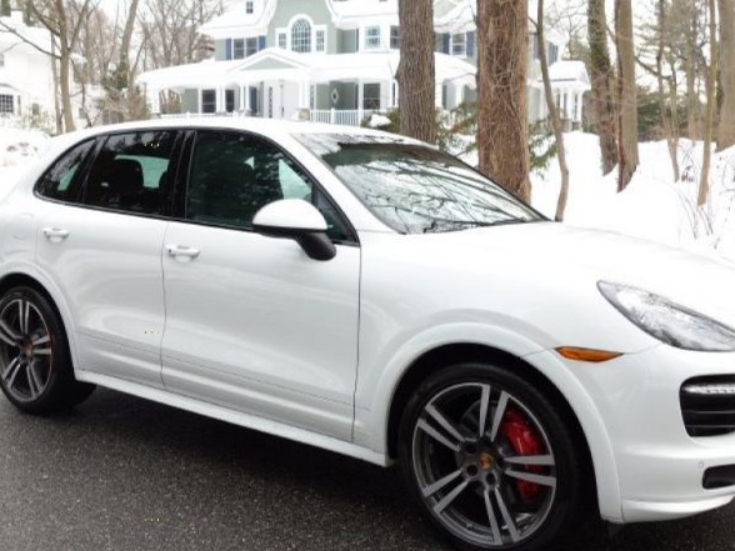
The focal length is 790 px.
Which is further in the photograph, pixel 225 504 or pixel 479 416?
pixel 225 504

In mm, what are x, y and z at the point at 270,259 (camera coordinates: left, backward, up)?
(442, -3629, 75)

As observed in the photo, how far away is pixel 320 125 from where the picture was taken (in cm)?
430

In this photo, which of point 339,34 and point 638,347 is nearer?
point 638,347

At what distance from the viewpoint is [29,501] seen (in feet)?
12.2

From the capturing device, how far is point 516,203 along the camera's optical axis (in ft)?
14.7

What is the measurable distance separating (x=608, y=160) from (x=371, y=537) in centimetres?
1802

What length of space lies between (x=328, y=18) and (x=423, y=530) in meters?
37.2

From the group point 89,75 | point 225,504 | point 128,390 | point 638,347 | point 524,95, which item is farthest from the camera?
point 89,75

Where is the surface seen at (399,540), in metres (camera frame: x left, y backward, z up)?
(-0.14, -3.33, -1.12)

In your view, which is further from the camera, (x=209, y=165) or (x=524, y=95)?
(x=524, y=95)

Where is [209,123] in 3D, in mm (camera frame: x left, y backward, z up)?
(839, -4221, 811)

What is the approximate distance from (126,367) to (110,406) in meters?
1.03

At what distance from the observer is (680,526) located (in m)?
3.43

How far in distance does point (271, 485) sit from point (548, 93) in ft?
34.6

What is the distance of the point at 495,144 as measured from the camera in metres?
8.39

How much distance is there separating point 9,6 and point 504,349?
51.1 meters

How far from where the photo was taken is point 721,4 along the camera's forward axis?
18.1 m

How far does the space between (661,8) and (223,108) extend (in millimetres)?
26632

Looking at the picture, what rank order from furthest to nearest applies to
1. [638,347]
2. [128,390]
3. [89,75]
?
[89,75] → [128,390] → [638,347]

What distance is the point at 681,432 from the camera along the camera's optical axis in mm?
2704

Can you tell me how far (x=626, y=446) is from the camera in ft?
8.99

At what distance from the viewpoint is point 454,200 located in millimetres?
3984
